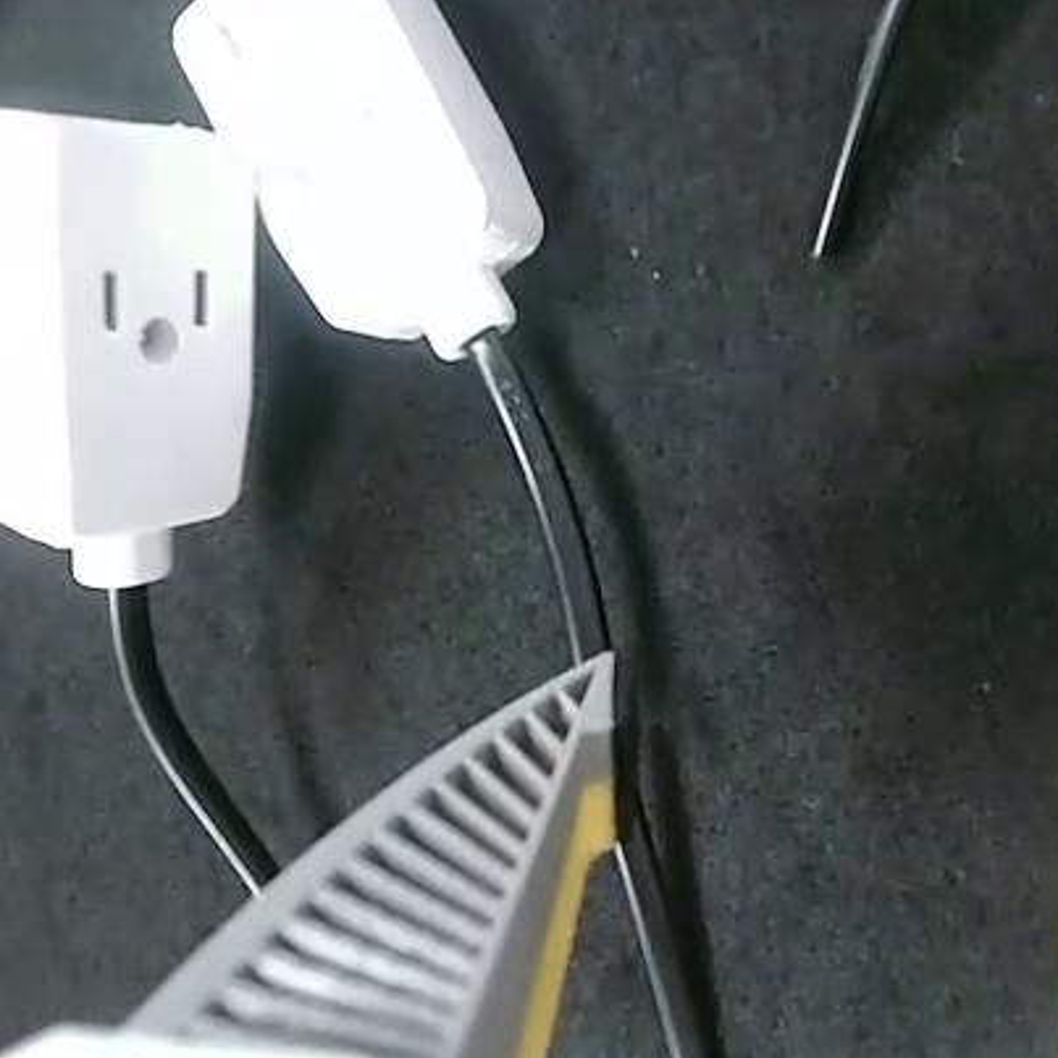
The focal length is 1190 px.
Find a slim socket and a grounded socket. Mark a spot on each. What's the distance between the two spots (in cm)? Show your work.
Slim socket: pixel (360, 114), depth ≈ 15.5 cm
Grounded socket: pixel (98, 353), depth ≈ 15.8 cm
Offset in the image plane ≈ 4.7 cm
Depth offset = 15.8 - 15.5 = 0.3 cm
Distance = √(offset in the image plane² + depth offset²) = √(4.7² + 0.3²) = 4.7 cm
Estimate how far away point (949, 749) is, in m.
0.15
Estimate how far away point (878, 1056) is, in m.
0.15
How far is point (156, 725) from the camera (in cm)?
17.6
